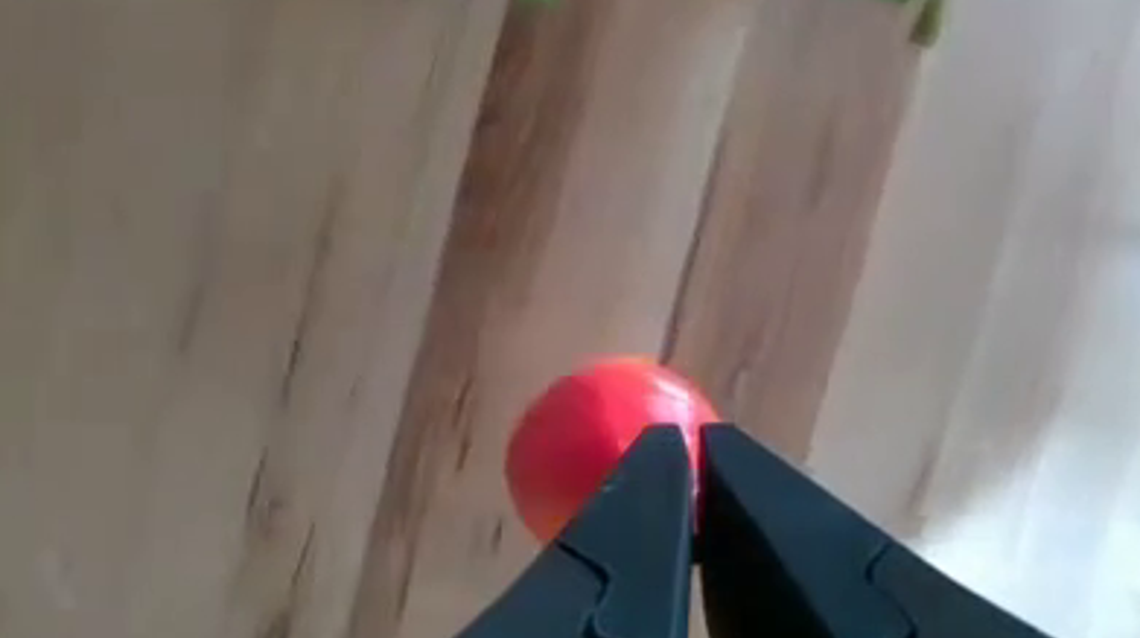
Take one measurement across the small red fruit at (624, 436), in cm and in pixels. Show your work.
True size ≈ 3.0 cm
Opposite edges: (504, 470), (715, 412)
Size in pixels = √((715 − 504)² + (470 − 412)²) = 219 px
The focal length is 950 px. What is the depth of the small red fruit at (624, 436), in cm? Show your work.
Distance = focal length × true size ÷ size in pixels = 950 × 3.0 ÷ 219 = 13.0 cm
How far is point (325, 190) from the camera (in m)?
0.12
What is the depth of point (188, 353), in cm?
11.7
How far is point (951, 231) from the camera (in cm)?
20.1
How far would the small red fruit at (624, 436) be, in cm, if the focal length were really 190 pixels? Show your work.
Distance = focal length × true size ÷ size in pixels = 190 × 3.0 ÷ 219 = 2.6 cm
